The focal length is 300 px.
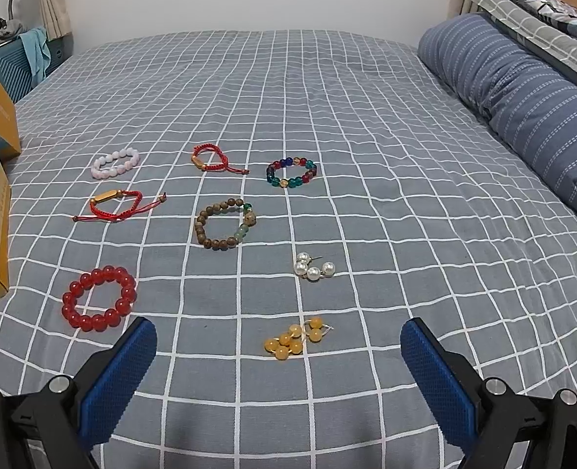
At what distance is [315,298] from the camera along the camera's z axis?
243 mm

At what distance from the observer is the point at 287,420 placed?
0.17m

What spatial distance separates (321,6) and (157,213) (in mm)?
1091

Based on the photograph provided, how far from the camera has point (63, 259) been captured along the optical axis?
0.25 metres

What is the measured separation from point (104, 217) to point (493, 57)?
2.901ft

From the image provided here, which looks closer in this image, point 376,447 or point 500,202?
point 376,447

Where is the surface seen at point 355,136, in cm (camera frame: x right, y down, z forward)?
(11.2, -16.2, 47.5)

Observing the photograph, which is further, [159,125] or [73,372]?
[159,125]

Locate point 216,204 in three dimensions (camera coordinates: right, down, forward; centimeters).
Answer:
(-7.3, -3.1, 29.8)

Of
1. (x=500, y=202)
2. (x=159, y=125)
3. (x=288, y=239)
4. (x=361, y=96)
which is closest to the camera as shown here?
(x=288, y=239)

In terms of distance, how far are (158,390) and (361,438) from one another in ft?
0.47

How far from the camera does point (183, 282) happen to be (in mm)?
246

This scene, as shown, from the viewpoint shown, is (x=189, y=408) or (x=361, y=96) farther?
(x=361, y=96)

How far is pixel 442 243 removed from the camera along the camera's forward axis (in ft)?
0.97

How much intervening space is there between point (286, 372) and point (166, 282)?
0.423 ft

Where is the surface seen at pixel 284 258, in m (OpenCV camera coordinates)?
(-0.003, 0.021, 0.269)

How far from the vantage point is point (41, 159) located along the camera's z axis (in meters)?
0.39

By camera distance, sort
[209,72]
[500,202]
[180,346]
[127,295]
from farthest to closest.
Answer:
[209,72], [500,202], [127,295], [180,346]

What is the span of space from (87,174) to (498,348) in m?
0.53

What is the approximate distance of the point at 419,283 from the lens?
0.851 feet

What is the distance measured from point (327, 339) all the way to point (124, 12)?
54.33 inches

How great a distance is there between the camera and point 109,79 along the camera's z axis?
73.4cm

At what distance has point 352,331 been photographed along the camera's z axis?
8.77 inches
